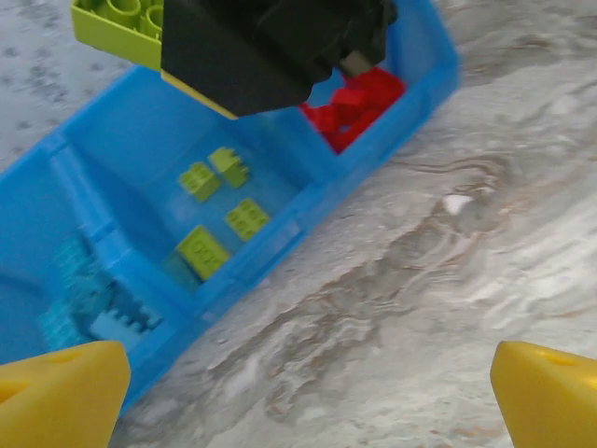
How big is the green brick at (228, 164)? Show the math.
Physical span ≈ 4.4 cm
Opposite edges: (215, 151), (246, 181)
Span in the image = √((246 − 215)² + (181 − 151)²) = 43 px
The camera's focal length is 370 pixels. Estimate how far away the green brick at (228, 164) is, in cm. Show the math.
Depth = focal length × physical span ÷ span in the image = 370 × 4.4 ÷ 43 = 37.9 cm
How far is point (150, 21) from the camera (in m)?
0.154
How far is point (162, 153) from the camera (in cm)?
42.9
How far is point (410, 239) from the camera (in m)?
0.305
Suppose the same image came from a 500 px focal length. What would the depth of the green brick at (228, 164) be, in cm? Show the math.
Depth = focal length × physical span ÷ span in the image = 500 × 4.4 ÷ 43 = 51.2 cm
